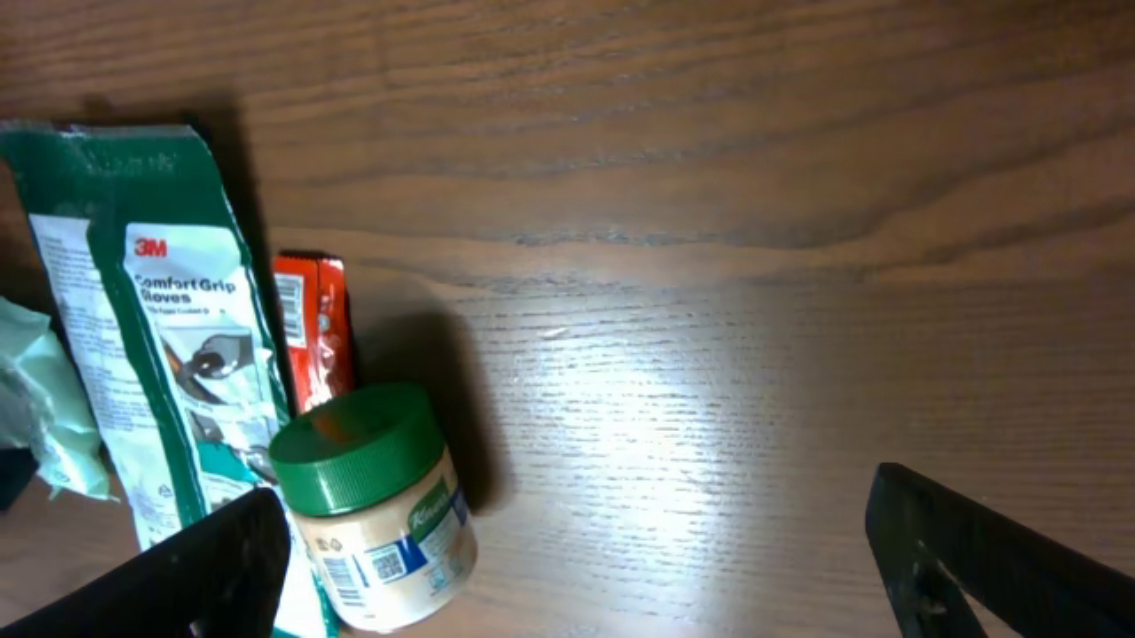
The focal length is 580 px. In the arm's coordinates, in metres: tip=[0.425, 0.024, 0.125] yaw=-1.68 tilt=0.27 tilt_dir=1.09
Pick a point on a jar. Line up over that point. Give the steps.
Jar: pixel (360, 454)
Spot straight below the gripper: (652, 297)
Error right in the picture ≈ -0.099 m
Error up in the picture ≈ -0.053 m
Picture right, in the arm's axes = (cos(yaw), sin(yaw)) = (cos(-1.68), sin(-1.68)) = (-0.109, -0.994)
Picture up, in the arm's axes = (-sin(yaw), cos(yaw)) = (0.994, -0.109)
Move = error right × picture right + error up × picture up = -0.099 × (-0.109, -0.994) + (-0.053) × (0.994, -0.109) = (-0.042, 0.104) m
New position = tip + move = (0.425, 0.024) + (-0.042, 0.104) = (0.383, 0.128) m
Distance to move = √((-0.042)² + 0.104²) = 0.112 m
Lined up before the move (within 0.02 m)? 0.112 ≥ 0.02, so no
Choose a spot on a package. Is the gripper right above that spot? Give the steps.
Package: pixel (309, 275)
Spot straight below the gripper: (652, 297)
Error right in the picture ≈ -0.150 m
Error up in the picture ≈ -0.001 m
Picture right, in the arm's axes = (cos(yaw), sin(yaw)) = (cos(-1.68), sin(-1.68)) = (-0.109, -0.994)
Picture up, in the arm's axes = (-sin(yaw), cos(yaw)) = (0.994, -0.109)
Move = error right × picture right + error up × picture up = -0.150 × (-0.109, -0.994) + (-0.001) × (0.994, -0.109) = (0.015, 0.149) m
New position = tip + move = (0.425, 0.024) + (0.015, 0.149) = (0.440, 0.173) m
Distance to move = √(0.015² + 0.149²) = 0.150 m
Lined up (within 0.02 m)? 0.150 ≥ 0.02, so no
